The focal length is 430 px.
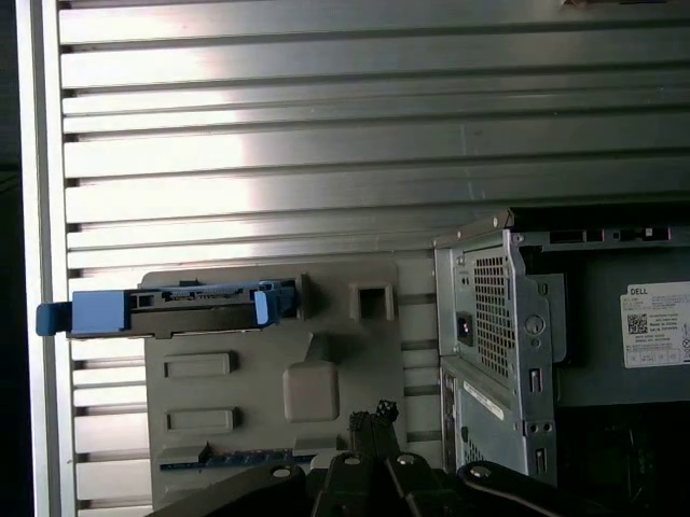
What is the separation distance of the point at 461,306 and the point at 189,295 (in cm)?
21.1

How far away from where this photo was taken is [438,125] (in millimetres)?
374

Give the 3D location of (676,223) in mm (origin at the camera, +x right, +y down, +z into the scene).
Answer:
(162, -19, 207)

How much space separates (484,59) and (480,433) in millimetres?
311

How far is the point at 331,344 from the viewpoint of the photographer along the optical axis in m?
0.36

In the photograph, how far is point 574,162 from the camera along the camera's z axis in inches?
14.76

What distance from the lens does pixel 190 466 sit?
0.33 m

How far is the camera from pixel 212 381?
1.164ft

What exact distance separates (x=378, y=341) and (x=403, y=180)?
0.14 m

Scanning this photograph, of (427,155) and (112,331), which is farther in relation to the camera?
(427,155)

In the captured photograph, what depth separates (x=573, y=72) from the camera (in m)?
0.38

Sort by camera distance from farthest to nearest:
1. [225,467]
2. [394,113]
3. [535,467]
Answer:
[394,113] → [225,467] → [535,467]

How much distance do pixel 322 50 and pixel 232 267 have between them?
20.6 centimetres

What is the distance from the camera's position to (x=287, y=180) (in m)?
0.37

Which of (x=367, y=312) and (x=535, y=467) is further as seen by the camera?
(x=367, y=312)

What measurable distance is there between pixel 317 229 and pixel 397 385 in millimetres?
149

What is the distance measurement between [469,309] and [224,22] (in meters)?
0.32

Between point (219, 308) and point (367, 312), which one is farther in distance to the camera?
point (367, 312)

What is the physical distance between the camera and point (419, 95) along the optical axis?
14.73 inches

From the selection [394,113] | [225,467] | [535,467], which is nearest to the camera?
[535,467]

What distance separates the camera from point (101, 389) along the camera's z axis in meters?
0.36

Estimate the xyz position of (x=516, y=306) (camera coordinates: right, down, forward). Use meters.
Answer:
(0.081, 0.020, 0.201)

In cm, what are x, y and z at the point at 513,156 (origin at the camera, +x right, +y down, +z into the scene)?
(14.9, -9.4, 37.4)
